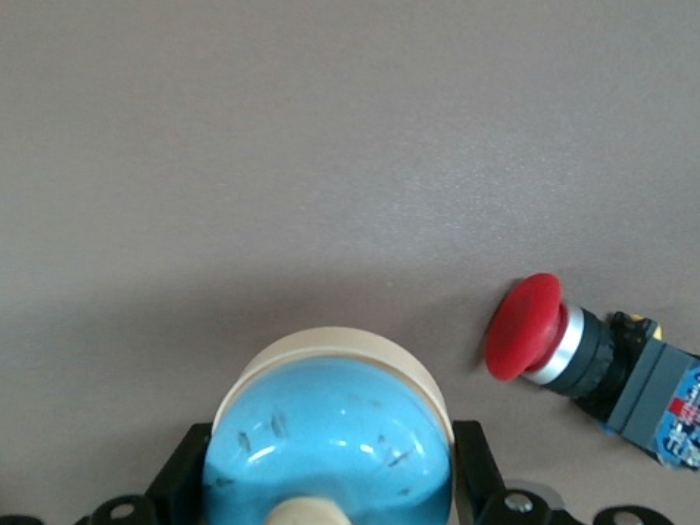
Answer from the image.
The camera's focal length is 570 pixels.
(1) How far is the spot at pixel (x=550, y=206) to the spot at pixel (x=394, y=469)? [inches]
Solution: 4.7 inches
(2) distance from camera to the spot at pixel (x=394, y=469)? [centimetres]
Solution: 12.2 centimetres
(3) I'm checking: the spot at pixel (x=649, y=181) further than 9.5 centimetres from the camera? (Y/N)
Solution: Y
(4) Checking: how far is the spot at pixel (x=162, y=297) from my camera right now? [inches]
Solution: 8.1 inches
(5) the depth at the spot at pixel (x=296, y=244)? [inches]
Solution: 8.1 inches
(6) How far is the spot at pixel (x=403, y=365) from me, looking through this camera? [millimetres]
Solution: 144 millimetres
